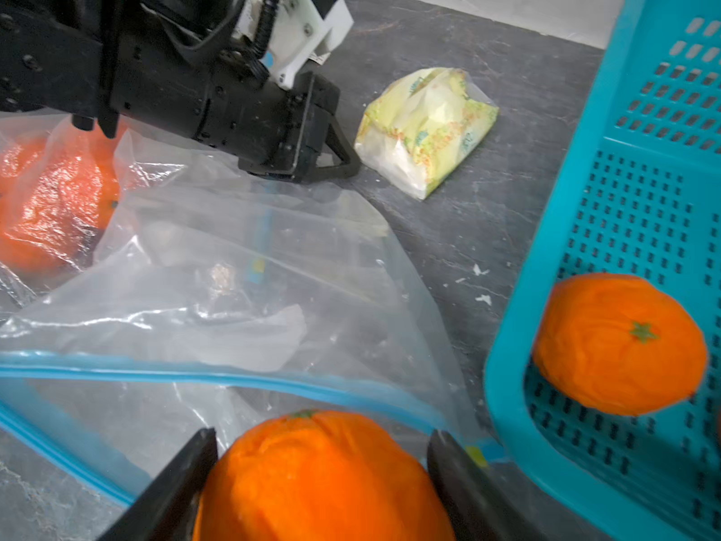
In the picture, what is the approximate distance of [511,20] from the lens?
0.425 meters

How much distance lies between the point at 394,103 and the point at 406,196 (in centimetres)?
8.0

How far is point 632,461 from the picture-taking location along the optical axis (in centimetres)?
20.4

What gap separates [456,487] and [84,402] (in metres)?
0.278

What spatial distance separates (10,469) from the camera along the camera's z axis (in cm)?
19.5

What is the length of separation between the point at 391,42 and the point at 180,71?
12.98 inches

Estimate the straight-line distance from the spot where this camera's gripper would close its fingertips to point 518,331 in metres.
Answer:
0.092

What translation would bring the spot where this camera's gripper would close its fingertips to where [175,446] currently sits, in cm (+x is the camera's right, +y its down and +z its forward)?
(-12.4, 6.7, 10.9)

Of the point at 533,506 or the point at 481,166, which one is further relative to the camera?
the point at 481,166

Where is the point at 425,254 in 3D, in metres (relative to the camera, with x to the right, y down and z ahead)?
(0.054, -0.013, 0.270)

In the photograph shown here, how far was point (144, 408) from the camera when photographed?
0.214 m

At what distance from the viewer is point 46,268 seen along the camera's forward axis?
252 mm

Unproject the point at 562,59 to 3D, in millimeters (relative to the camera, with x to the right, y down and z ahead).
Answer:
(235, -232, 383)

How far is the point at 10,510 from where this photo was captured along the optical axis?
0.608 ft

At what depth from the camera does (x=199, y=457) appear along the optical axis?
0.076m

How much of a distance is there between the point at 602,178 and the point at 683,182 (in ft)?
0.200

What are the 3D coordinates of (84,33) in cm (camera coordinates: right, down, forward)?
(-12.5, -10.0, 12.5)

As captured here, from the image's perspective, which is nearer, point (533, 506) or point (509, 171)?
point (533, 506)

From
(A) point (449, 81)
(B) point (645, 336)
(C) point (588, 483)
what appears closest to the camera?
(C) point (588, 483)

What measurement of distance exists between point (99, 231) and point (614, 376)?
398 mm

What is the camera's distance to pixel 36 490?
0.626 feet

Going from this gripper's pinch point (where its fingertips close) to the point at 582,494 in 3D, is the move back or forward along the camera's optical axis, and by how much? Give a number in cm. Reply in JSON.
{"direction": "forward", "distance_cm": 2.3}

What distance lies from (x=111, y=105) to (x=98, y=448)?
0.219 meters

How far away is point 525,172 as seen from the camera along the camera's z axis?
308mm

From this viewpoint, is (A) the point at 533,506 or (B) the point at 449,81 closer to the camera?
(A) the point at 533,506

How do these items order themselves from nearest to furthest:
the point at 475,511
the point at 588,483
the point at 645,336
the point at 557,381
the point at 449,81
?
the point at 475,511, the point at 588,483, the point at 645,336, the point at 557,381, the point at 449,81

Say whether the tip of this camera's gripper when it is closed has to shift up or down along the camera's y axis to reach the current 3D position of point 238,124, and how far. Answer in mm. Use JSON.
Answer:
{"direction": "up", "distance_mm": 142}
